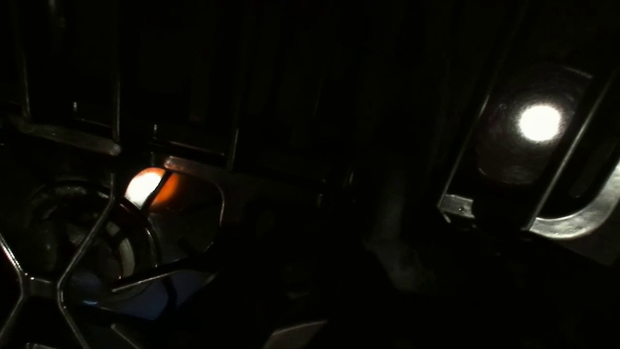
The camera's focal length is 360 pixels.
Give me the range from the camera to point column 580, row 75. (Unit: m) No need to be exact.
0.19 metres.
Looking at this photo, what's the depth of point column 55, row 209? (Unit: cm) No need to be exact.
26 centimetres.
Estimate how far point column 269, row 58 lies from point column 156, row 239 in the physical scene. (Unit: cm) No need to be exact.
16 centimetres.
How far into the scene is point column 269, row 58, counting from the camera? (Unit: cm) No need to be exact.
20 centimetres.
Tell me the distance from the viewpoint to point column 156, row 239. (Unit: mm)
268 millimetres.
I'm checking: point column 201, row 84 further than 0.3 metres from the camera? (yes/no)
No.
